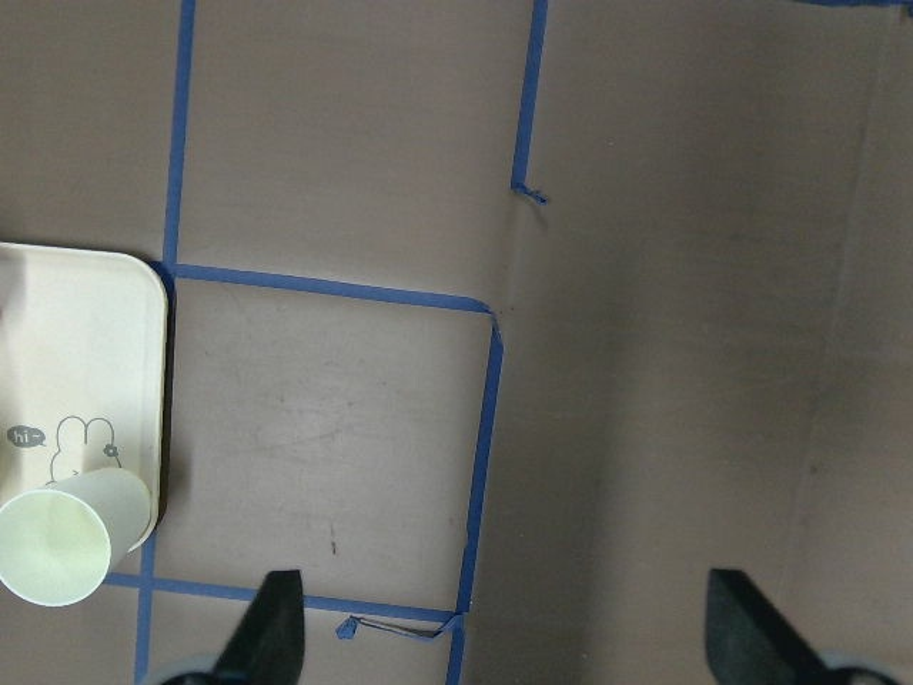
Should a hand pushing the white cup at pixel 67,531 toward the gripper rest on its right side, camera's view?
no
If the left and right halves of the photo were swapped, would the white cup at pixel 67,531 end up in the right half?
yes
